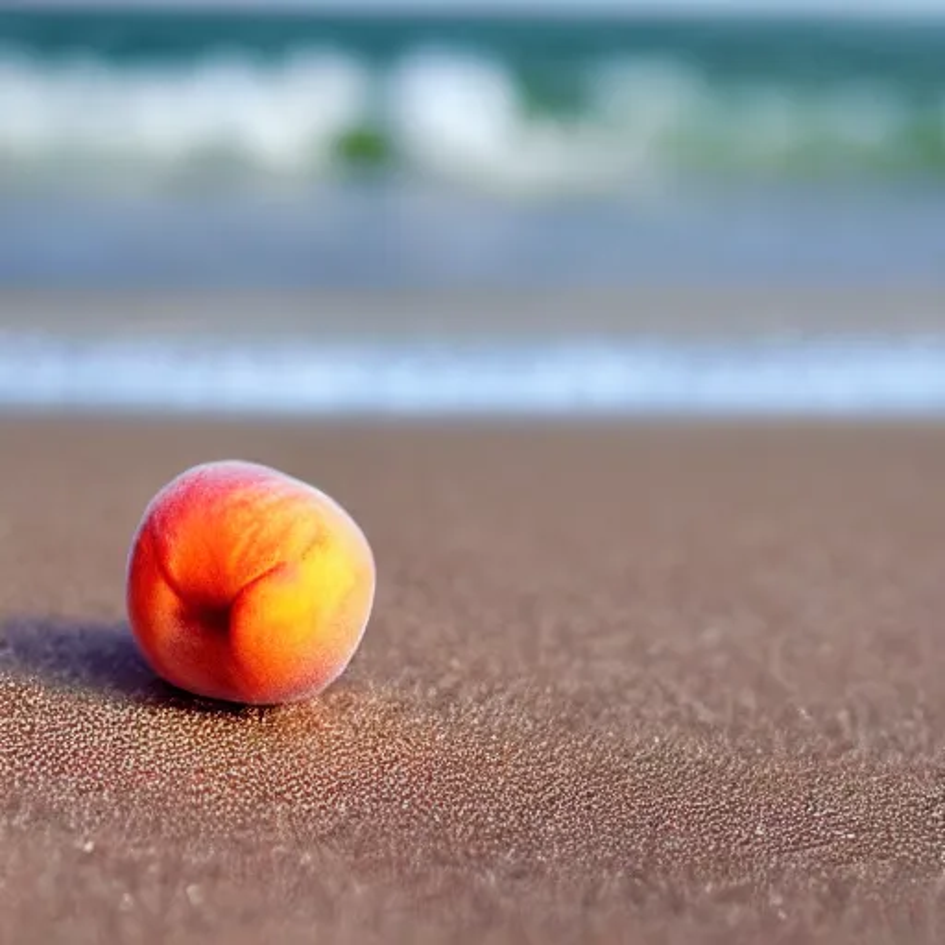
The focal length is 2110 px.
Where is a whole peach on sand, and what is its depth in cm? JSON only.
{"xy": [248, 584], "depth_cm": 57.4}
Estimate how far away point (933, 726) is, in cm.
62.8
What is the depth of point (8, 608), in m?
0.687
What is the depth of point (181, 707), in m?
0.600
